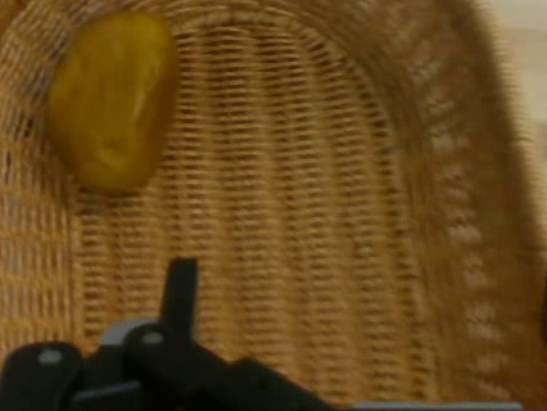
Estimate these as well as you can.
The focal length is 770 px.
How far should the jaws open to grab the yellow-brown potato at [111, 118]?
=> 6.0 centimetres.
What's the real length of the yellow-brown potato at [111, 118], longest dimension?
=> 9.0 centimetres.
